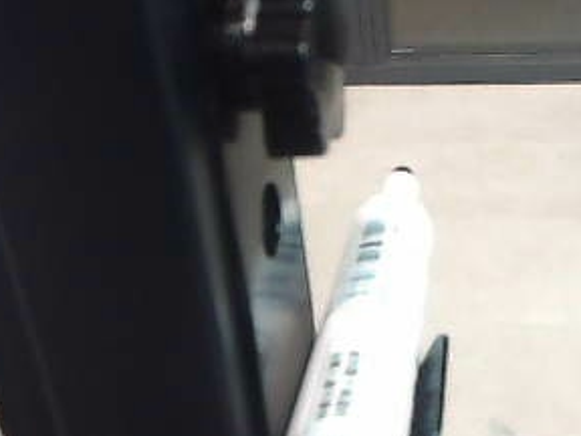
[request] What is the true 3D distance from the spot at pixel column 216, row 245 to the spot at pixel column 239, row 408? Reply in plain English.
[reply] The actual distance between the spot at pixel column 216, row 245 and the spot at pixel column 239, row 408 is close to 2.2 centimeters.
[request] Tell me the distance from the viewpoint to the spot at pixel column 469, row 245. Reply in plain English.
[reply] The distance between the camera and the spot at pixel column 469, row 245 comes out to 163.7 centimeters.
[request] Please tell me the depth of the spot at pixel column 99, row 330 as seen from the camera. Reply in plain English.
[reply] The distance between the lens and the spot at pixel column 99, row 330 is 10.7 centimeters.
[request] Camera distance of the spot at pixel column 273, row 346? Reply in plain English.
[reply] Measured from the camera, the spot at pixel column 273, row 346 is 11.8 centimeters away.
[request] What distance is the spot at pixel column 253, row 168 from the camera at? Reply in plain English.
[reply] The distance from the camera to the spot at pixel column 253, row 168 is 10.5 centimeters.
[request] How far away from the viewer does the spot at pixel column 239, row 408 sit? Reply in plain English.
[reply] The photo places the spot at pixel column 239, row 408 at a depth of 11.0 centimeters.
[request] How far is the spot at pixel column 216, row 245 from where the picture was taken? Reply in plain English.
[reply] The spot at pixel column 216, row 245 is at a depth of 9.9 centimeters.
